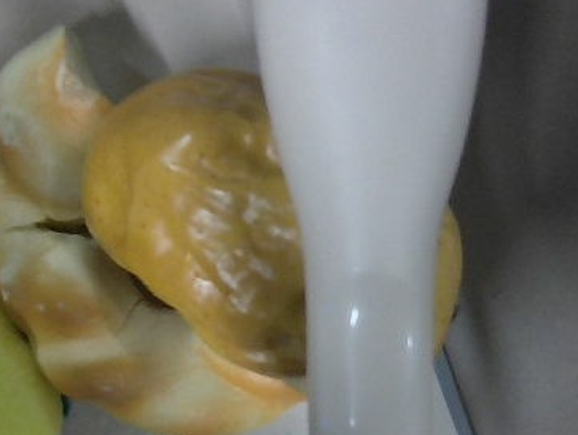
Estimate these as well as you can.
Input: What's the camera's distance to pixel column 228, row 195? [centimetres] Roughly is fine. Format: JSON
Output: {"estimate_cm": 14}
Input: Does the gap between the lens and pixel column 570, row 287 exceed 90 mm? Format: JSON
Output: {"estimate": true}
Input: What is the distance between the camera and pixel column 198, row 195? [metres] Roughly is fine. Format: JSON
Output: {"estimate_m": 0.14}
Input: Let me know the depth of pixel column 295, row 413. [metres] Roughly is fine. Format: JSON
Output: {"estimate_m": 0.22}
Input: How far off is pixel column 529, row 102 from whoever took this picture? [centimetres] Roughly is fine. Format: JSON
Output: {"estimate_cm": 19}
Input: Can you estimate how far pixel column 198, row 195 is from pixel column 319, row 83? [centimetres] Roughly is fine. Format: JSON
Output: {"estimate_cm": 4}
